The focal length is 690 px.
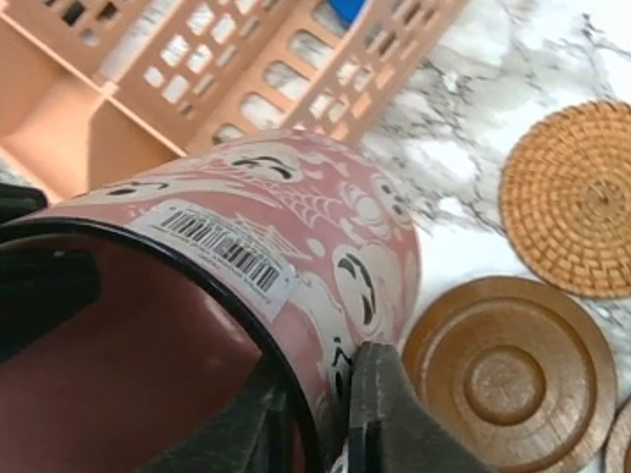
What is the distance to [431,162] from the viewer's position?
38.5 cm

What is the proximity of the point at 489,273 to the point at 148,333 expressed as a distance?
0.736 feet

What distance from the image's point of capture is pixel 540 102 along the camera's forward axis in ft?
1.245

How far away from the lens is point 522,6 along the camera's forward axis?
0.394 m

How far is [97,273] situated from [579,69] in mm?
318

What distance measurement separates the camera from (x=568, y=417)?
33.1 cm

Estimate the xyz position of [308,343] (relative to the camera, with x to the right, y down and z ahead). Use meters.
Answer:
(-0.001, 0.019, 0.120)

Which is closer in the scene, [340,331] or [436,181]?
[340,331]

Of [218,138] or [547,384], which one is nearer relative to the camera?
[547,384]

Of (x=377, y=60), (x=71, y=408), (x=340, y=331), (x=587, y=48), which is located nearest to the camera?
(x=340, y=331)

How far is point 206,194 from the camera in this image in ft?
0.455

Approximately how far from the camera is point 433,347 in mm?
353

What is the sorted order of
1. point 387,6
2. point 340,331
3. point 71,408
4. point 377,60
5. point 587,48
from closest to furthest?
point 340,331
point 71,408
point 387,6
point 377,60
point 587,48

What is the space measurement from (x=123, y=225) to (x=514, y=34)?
0.333 metres

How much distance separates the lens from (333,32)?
41.2cm

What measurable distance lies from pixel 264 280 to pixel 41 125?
1.108ft

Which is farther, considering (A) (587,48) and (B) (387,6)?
(A) (587,48)

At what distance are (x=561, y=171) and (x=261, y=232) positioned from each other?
0.897 feet

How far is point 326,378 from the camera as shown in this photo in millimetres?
121

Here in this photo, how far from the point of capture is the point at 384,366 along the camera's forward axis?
124 mm

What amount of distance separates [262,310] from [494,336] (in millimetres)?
258

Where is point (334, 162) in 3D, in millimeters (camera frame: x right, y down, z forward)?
(5, -20, 189)

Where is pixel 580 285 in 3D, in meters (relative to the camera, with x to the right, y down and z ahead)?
(0.137, 0.025, 0.348)
